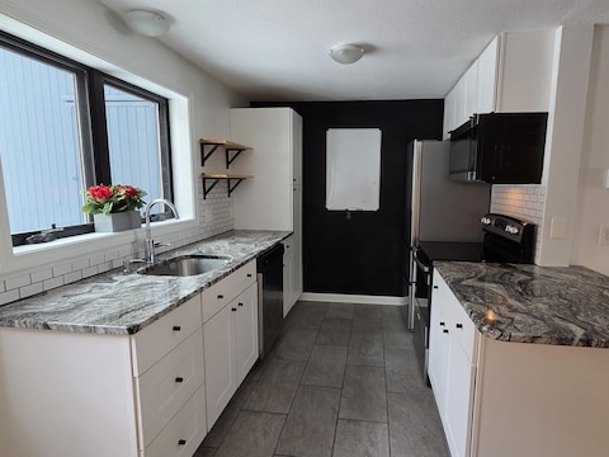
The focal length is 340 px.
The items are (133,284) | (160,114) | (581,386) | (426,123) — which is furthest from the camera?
(426,123)

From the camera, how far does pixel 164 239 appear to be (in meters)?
2.44

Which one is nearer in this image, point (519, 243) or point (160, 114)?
point (519, 243)

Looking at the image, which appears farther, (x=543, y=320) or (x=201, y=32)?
(x=201, y=32)

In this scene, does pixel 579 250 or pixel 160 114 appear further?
pixel 160 114

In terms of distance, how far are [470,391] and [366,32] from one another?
1.98 m

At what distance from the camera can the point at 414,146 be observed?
293 centimetres

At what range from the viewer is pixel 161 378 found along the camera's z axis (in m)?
1.42

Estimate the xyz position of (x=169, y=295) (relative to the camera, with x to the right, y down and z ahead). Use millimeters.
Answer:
(-577, 289, 1530)

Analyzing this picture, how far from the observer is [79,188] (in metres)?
2.02

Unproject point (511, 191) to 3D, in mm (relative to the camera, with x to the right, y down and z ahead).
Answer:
(1524, -274, 2370)

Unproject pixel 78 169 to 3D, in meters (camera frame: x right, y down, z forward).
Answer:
(-1.24, -0.33, 2.00)

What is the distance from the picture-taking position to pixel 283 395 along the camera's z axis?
7.45 feet

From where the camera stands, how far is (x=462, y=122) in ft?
8.71

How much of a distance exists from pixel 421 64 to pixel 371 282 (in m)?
2.34

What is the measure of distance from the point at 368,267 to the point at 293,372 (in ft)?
5.64

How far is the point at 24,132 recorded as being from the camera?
5.54 feet

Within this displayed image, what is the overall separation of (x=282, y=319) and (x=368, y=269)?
51.1 inches

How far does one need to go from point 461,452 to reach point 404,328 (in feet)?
6.06

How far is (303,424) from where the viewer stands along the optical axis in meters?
1.99

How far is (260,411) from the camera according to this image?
2.12 metres

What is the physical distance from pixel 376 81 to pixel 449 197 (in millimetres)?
1216

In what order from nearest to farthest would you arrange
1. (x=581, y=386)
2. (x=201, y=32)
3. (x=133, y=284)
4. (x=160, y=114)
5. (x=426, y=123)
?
(x=581, y=386) → (x=133, y=284) → (x=201, y=32) → (x=160, y=114) → (x=426, y=123)
